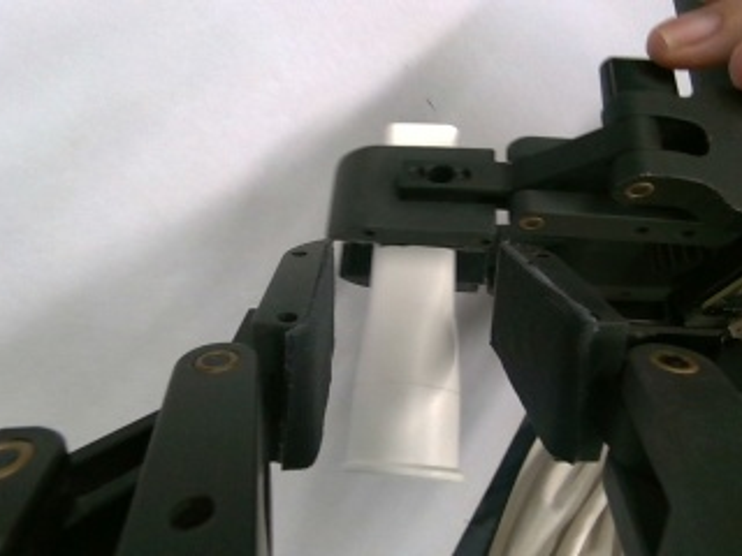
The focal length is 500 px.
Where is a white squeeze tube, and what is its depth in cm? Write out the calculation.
Location: (406, 388)
Opposite edges: (361, 356), (458, 365)
Size in pixels = sqrt((458 - 361)**2 + (365 - 356)**2) = 97 px
True size ~ 1.9 cm
Depth = focal length * true size / size in pixels = 500 * 1.9 / 97 = 9.8 cm
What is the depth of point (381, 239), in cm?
10.6
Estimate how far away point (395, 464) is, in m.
0.085
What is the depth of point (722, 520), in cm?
4.5
